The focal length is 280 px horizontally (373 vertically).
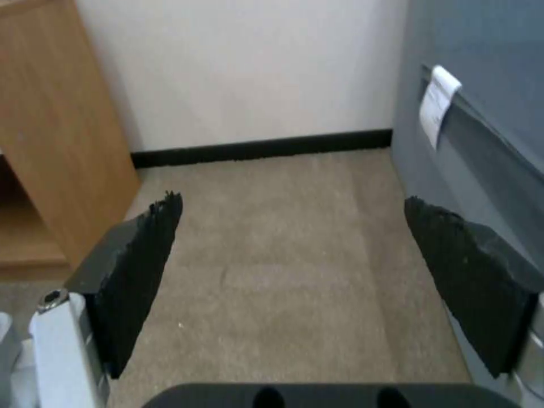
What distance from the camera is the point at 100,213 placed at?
0.741 m

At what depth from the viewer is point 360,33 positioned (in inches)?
29.65

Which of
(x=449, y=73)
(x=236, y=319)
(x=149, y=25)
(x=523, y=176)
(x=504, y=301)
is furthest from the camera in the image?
(x=149, y=25)

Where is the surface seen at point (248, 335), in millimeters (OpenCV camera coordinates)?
(-50, 198, 560)

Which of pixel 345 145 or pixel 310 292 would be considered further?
pixel 345 145

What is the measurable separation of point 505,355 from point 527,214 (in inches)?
12.90

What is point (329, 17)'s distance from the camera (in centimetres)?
73.7

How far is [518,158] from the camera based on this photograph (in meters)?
0.323

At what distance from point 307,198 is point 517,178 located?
0.514m

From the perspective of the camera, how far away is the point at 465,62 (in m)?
0.487

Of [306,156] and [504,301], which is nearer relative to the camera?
[504,301]

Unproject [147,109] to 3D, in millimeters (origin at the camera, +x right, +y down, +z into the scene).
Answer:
(-407, -234, 892)

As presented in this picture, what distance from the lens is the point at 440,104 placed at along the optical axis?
478 millimetres

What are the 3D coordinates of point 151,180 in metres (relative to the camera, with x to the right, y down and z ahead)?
(-0.414, -0.064, 0.937)

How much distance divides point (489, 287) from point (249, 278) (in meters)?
0.589

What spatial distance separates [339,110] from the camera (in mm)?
865

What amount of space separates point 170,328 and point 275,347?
229 mm

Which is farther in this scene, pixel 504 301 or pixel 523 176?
pixel 523 176

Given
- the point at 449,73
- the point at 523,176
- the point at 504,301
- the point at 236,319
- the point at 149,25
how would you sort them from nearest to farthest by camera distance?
1. the point at 504,301
2. the point at 523,176
3. the point at 449,73
4. the point at 236,319
5. the point at 149,25

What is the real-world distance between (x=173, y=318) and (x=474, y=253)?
2.004 feet

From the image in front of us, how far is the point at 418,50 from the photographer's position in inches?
25.32

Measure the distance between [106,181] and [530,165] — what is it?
0.882m

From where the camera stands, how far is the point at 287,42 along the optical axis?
0.775 m
